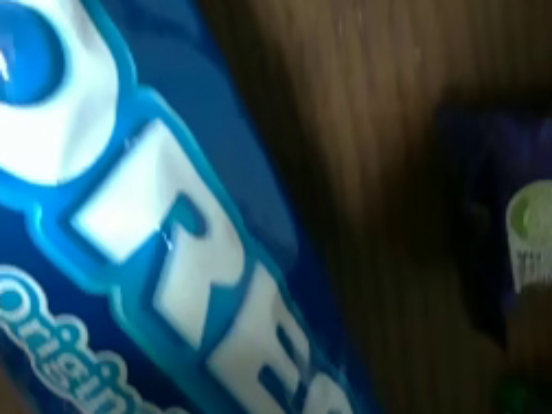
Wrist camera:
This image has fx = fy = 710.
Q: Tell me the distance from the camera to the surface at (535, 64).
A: 12.5 cm
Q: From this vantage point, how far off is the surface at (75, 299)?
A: 7.8 cm
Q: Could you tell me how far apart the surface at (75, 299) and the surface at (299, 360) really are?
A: 3.0 cm
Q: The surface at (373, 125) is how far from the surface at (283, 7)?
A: 2.5 cm
